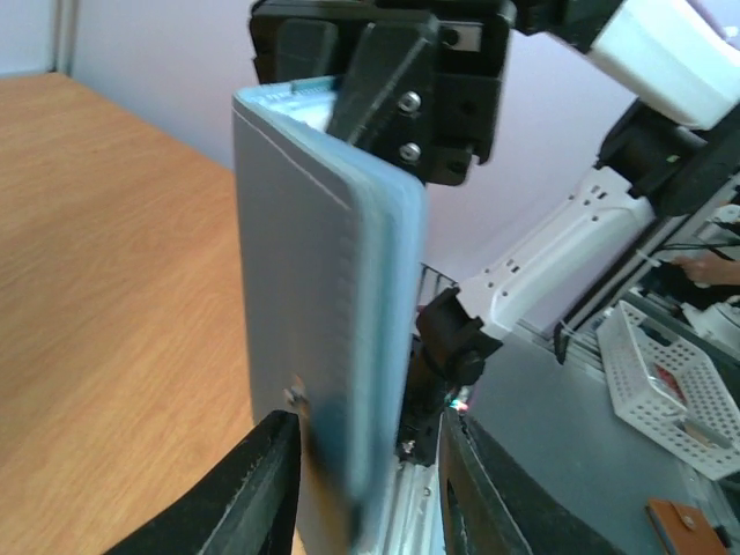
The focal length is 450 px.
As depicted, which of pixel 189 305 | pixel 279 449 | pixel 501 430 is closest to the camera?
pixel 279 449

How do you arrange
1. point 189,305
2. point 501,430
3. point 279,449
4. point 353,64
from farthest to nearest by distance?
point 501,430
point 189,305
point 353,64
point 279,449

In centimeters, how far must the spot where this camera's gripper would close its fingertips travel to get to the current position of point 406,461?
43.1

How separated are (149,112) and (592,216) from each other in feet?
2.427

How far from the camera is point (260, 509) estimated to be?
0.227 ft

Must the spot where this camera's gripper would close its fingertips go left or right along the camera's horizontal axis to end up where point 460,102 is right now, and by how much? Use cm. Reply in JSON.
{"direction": "right", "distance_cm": 3.5}

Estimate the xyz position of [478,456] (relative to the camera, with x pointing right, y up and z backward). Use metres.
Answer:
(0.018, -0.029, -0.072)

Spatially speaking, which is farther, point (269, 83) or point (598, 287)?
point (598, 287)

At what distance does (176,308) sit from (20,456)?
20.1 cm

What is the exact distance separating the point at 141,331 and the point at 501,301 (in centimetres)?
36.8

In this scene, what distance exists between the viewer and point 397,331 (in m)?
0.070

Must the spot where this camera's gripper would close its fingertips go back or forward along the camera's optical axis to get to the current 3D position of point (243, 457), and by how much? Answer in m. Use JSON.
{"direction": "back", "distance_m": 0.024}

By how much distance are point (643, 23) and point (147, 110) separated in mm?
776

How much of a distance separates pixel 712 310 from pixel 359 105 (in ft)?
4.649

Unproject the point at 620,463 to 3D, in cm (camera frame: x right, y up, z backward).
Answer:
(37.0, -27.5, -65.4)

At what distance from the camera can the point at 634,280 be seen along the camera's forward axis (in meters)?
0.728

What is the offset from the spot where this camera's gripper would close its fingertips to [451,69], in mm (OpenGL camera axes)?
(31, 110, -73)

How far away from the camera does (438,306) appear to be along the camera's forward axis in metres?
0.498

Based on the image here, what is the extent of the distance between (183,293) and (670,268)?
4.086 feet

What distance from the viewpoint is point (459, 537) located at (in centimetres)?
8.3

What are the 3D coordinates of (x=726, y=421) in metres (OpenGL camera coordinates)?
(0.612, -0.250, -0.762)

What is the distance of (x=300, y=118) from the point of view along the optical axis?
4.93 inches

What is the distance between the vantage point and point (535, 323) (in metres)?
0.836

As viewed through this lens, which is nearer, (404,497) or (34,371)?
(34,371)

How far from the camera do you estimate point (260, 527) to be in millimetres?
72

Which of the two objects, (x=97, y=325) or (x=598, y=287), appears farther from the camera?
(x=598, y=287)

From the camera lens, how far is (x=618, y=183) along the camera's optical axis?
0.412 m
